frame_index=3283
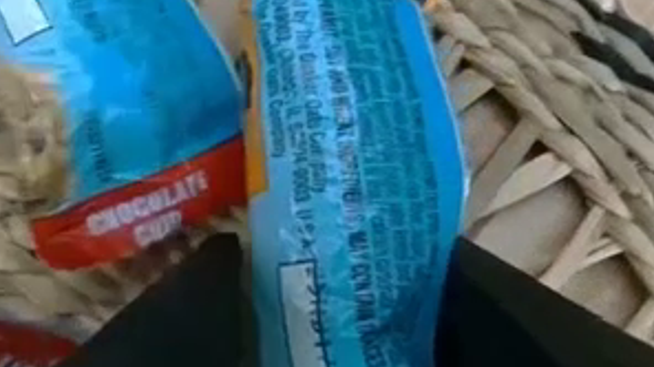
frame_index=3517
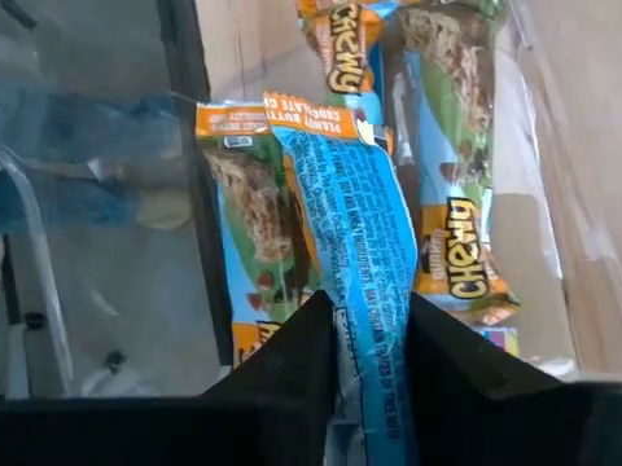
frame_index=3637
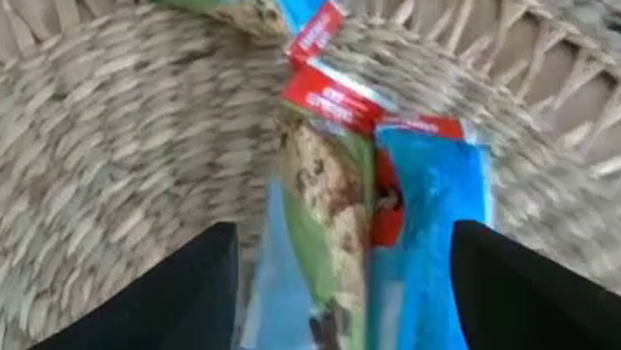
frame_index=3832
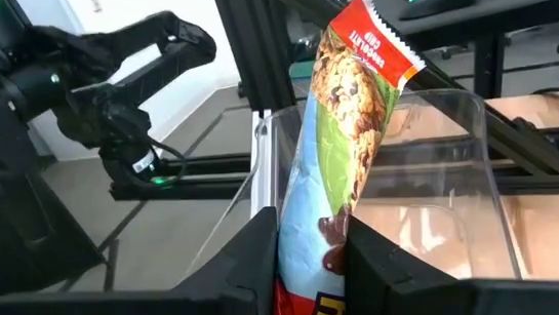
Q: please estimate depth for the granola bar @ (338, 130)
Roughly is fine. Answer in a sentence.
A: It's roughly 9 centimeters from the lens.
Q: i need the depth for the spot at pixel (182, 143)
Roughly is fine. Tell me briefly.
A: Estimated at 281 centimeters.
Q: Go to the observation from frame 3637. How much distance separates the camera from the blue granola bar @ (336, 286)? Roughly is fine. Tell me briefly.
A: Depth: 15 centimeters.
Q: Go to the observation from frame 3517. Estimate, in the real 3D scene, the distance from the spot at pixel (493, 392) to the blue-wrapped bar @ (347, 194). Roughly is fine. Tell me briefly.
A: approx 5 centimeters
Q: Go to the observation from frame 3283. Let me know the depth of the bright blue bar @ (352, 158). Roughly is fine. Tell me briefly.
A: 9 centimeters or so.
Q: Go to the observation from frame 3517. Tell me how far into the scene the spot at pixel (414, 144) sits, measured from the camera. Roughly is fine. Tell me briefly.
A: 13 centimeters or so.
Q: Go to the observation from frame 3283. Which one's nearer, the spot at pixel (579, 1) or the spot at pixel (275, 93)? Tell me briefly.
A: Going with the spot at pixel (275, 93).
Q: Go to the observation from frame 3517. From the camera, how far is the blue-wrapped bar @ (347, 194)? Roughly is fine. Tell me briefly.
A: About 10 centimeters from the camera.
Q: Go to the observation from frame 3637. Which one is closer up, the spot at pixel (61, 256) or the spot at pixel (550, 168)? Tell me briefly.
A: The spot at pixel (61, 256), by the look of it.
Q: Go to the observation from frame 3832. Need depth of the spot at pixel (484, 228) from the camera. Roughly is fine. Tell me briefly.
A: Approximately 27 centimeters.
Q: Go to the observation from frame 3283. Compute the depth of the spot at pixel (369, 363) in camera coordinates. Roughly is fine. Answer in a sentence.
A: It's roughly 9 centimeters from the lens.
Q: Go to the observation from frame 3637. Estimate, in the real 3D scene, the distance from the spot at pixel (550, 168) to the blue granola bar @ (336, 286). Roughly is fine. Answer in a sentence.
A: I'd say 9 centimeters.
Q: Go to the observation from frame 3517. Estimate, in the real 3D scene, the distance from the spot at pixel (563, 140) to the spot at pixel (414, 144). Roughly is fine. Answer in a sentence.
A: That's roughly 6 centimeters.
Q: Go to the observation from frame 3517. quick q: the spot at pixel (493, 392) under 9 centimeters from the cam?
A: Yes.
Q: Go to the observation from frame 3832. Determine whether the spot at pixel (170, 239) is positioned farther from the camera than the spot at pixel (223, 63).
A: No.
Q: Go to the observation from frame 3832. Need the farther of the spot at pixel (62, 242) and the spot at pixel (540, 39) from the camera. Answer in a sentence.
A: The farther one is the spot at pixel (540, 39).
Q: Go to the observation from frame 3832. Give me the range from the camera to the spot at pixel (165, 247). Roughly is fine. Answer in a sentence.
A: I'd estimate 169 centimeters.
